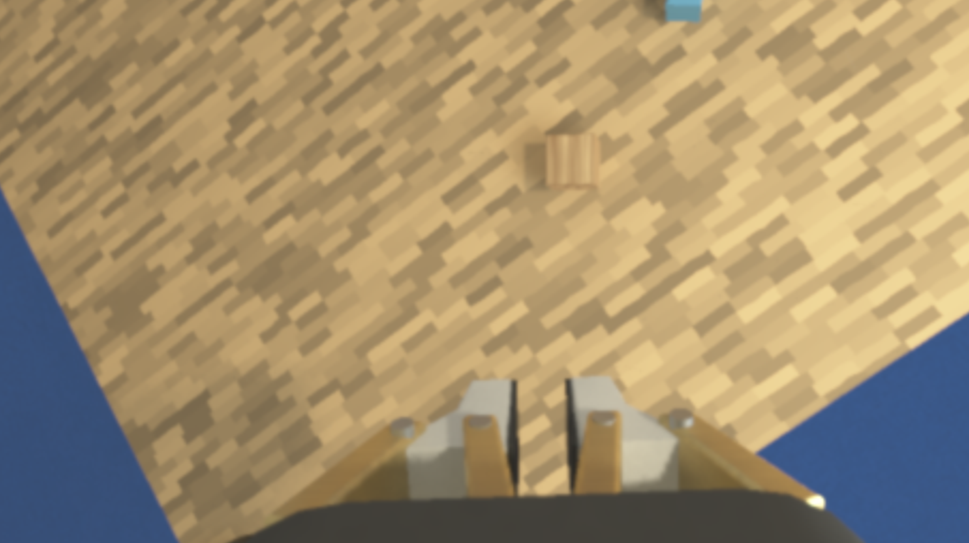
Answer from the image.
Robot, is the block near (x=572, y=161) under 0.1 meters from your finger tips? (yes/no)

No

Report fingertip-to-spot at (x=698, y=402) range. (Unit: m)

0.282

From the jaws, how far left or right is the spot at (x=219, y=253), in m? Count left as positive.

+0.242

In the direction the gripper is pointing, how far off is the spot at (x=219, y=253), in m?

0.334

